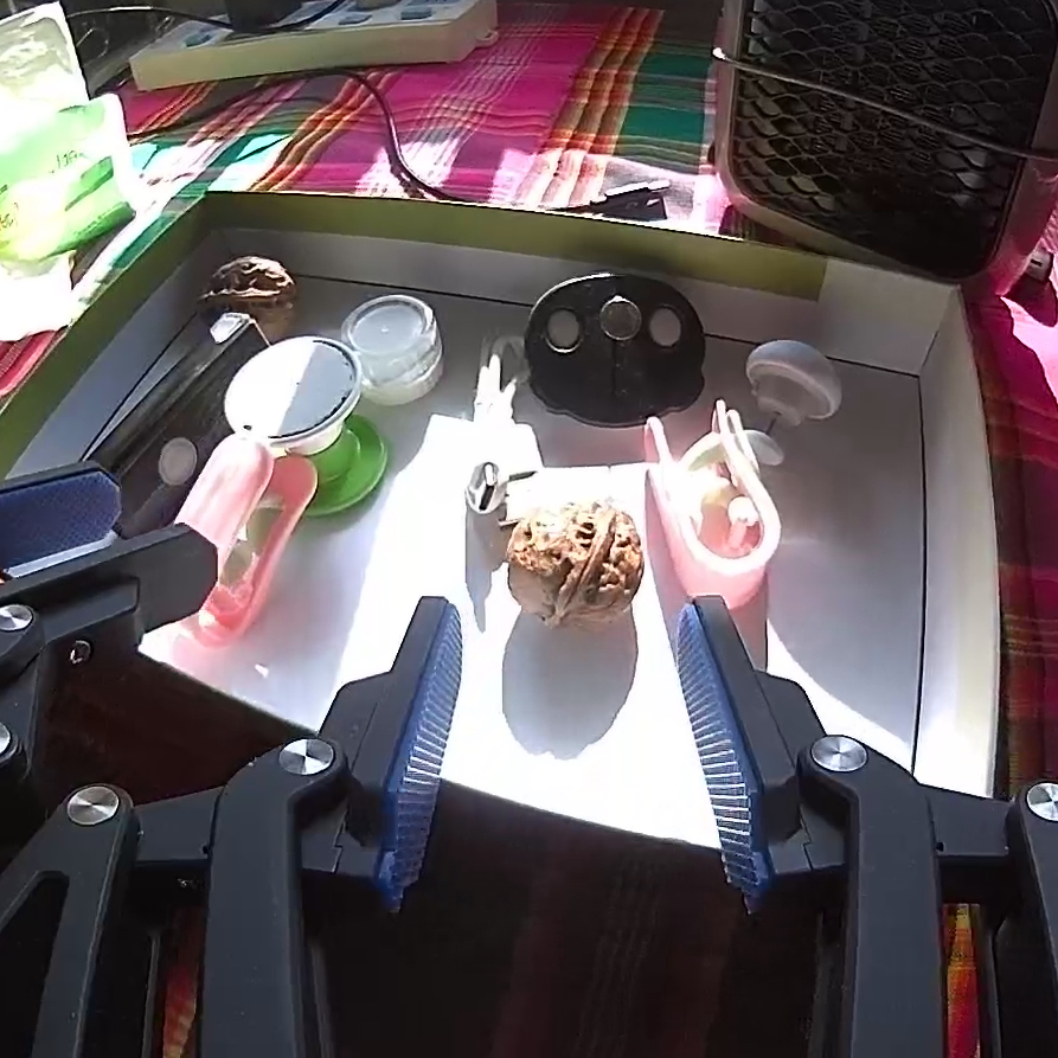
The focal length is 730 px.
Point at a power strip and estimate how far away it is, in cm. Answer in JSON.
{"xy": [427, 26], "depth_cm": 35.1}
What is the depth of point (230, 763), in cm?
13.5
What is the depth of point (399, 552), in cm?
16.7
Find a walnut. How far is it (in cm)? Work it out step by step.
Location: (571, 556)
Opposite edges: (509, 566), (644, 560)
Apparent span = sqrt((644 - 509)^2 + (566 - 560)^2) = 135 px
Actual span ≈ 2.7 cm
Depth = focal length * actual span / apparent span = 730 * 2.7 / 135 = 14.6 cm
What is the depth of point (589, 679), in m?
0.146
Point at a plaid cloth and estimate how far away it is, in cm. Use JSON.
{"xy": [571, 1005], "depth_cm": 10.4}
